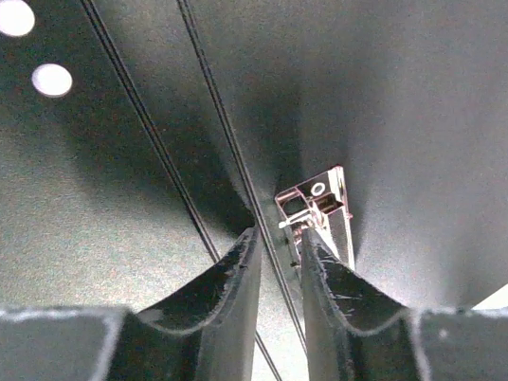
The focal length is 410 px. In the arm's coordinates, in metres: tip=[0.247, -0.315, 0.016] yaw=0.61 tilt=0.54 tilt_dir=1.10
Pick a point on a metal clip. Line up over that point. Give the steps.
Metal clip: at (323, 200)
Going straight down, the gripper lands at: (271, 229)
Gap right in the picture ~ 0.022 m
Gap up in the picture ~ 0.007 m
Picture right, in the arm's axes = (cos(yaw), sin(yaw)) = (cos(0.61), sin(0.61)) = (0.820, 0.573)
Picture up, in the arm's axes = (-sin(yaw), cos(yaw)) = (-0.573, 0.820)
Move = gap right * picture right + gap up * picture up = 0.022 * (0.820, 0.573) + 0.007 * (-0.573, 0.820) = (0.014, 0.018) m
New position = tip + move = (0.247, -0.315) + (0.014, 0.018) = (0.261, -0.297) m
Length of the move = sqrt(0.014**2 + 0.018**2) = 0.023 m
Lined up before the move (within 0.02 m)? 0.023 >= 0.02, so no
